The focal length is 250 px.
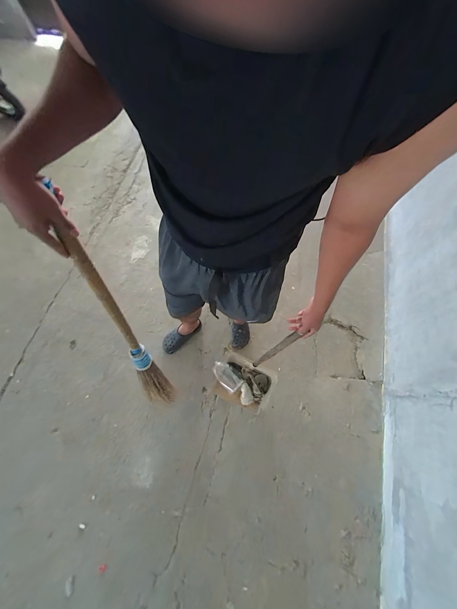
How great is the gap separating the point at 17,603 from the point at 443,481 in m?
1.731

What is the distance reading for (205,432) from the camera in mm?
1271

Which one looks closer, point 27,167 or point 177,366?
point 27,167

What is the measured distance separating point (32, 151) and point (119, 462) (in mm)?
1330

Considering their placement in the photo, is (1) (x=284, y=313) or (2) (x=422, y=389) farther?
(1) (x=284, y=313)

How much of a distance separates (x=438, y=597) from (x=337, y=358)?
2.858ft

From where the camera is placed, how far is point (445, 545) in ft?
2.607

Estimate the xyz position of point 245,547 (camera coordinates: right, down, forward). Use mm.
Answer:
(77, 1087, 1108)

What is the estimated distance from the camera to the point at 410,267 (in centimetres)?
126.7

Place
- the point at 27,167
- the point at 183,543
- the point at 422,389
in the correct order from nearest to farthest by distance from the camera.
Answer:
1. the point at 27,167
2. the point at 422,389
3. the point at 183,543

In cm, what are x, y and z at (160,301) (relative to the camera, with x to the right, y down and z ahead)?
(-42.6, -1.7, 154.9)

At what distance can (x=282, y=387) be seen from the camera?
1339 millimetres

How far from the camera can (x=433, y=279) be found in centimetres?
110.8

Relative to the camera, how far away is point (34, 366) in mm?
1395

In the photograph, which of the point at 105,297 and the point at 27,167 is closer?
the point at 27,167

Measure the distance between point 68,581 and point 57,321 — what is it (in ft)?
3.949

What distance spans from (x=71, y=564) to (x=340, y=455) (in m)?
1.302

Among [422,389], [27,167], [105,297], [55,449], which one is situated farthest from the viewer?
[55,449]

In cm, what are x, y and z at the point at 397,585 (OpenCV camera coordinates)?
(63.8, 106.4, 93.9)

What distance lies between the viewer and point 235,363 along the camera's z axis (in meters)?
1.225

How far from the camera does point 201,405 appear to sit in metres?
1.318

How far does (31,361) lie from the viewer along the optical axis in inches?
55.36

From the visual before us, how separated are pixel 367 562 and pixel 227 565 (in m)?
0.596
